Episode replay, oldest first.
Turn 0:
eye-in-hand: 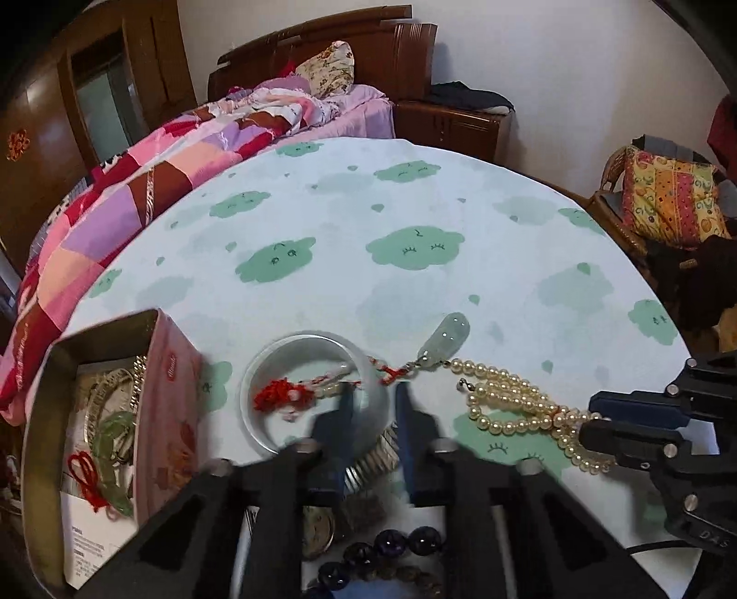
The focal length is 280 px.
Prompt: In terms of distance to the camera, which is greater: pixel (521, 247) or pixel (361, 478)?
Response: pixel (521, 247)

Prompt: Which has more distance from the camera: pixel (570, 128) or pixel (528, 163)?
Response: pixel (528, 163)

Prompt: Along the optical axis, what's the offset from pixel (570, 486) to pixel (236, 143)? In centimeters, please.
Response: roughly 66.2 centimetres

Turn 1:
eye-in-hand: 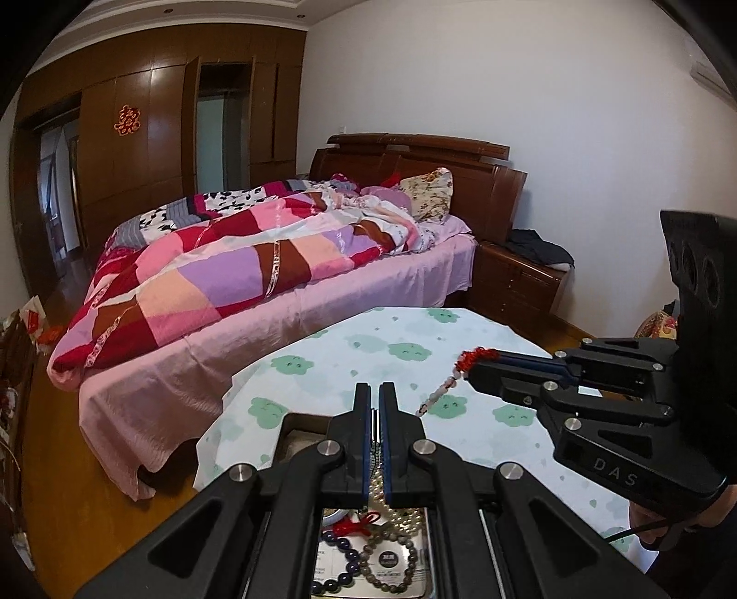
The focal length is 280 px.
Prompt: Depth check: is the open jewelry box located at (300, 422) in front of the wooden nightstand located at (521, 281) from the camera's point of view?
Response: yes

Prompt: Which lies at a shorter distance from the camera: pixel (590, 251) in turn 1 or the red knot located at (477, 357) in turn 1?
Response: the red knot located at (477, 357) in turn 1

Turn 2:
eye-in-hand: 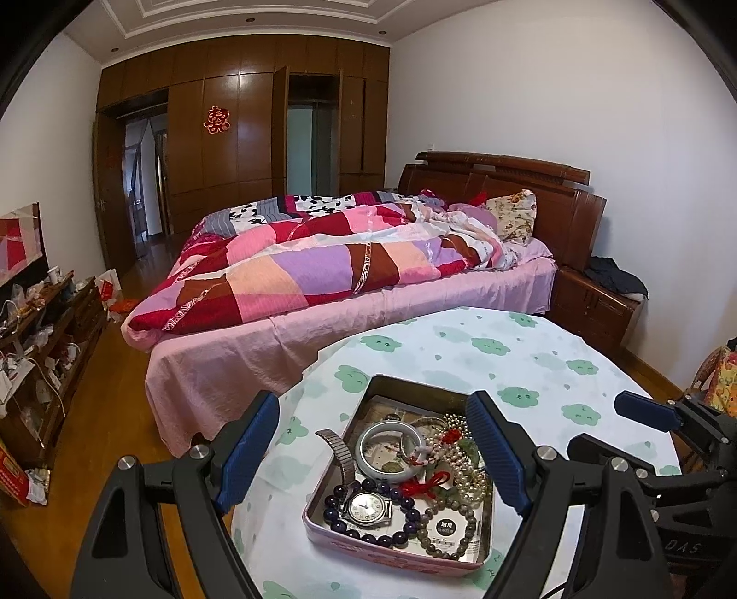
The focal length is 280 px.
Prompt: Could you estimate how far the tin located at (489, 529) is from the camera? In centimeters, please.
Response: roughly 17.1 centimetres

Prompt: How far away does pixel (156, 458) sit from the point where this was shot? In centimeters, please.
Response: roughly 76.0 centimetres

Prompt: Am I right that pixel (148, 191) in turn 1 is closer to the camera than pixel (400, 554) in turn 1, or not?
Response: no

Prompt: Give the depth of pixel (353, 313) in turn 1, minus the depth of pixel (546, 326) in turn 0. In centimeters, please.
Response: 87.8 centimetres

